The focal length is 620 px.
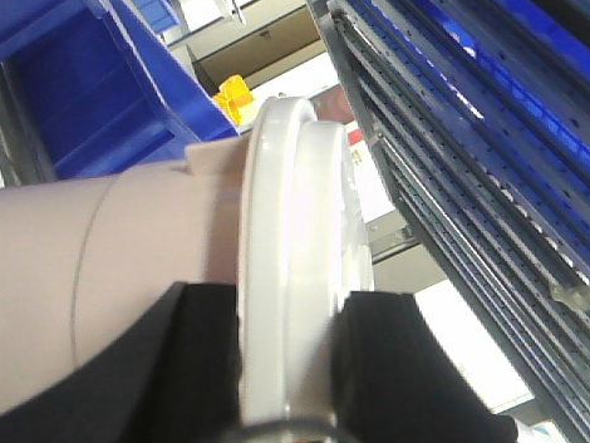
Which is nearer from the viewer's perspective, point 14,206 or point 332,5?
point 14,206

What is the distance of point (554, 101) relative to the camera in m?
0.57

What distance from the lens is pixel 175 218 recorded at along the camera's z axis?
0.13 meters

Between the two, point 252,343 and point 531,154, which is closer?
point 252,343

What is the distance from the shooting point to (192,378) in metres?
0.09

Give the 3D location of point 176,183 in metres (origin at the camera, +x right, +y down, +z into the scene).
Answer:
(-0.027, -0.008, 0.138)

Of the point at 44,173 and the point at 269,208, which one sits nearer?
the point at 269,208

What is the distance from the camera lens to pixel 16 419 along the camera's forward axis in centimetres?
7.0

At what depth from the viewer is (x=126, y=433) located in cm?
7.0

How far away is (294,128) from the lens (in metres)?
0.12

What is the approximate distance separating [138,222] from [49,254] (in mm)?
19

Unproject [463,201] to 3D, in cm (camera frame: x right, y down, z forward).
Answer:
(30.1, -3.6, 111.5)

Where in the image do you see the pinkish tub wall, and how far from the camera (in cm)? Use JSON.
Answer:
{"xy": [4, 296], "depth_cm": 12.3}

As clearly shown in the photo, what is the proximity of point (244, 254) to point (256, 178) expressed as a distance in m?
0.01

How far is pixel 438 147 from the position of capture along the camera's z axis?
3.445ft

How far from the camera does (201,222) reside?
12.8cm

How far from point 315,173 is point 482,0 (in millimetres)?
585

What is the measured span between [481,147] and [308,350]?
2.710ft
